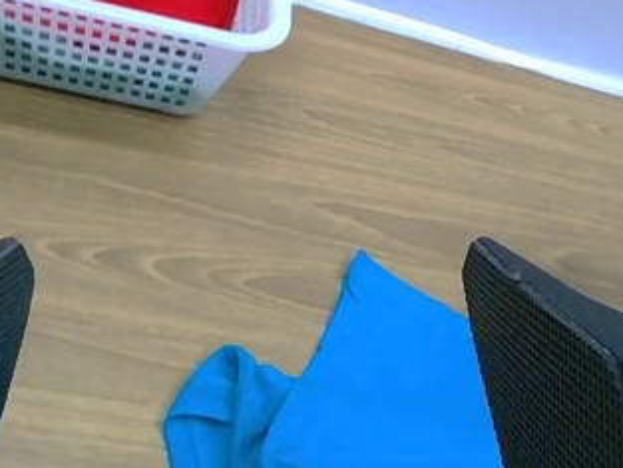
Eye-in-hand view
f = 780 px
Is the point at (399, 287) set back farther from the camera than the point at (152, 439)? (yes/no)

yes

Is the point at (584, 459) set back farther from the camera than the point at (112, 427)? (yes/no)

no

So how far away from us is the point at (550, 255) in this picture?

roughly 59.1 centimeters

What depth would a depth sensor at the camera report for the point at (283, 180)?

roughly 54.8 centimeters

